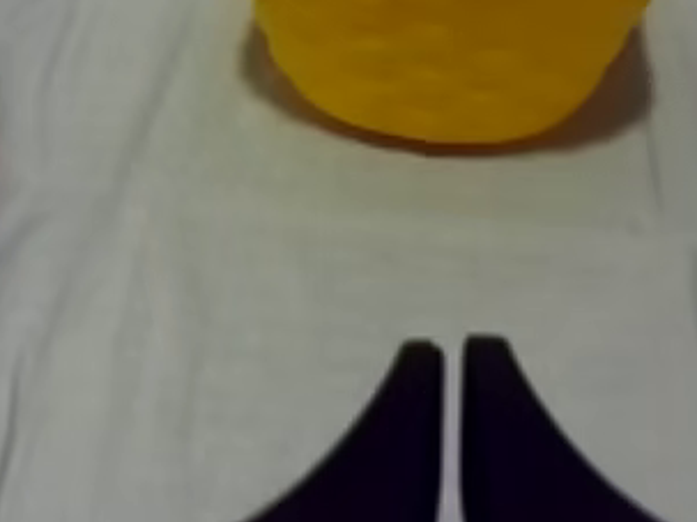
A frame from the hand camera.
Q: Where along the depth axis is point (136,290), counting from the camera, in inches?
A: 12.6
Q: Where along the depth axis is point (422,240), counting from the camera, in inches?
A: 13.2
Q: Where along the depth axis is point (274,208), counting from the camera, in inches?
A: 13.6
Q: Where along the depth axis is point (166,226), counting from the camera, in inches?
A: 13.3
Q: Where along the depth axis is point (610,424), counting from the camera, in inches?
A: 11.3
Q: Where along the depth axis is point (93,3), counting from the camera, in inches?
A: 16.8
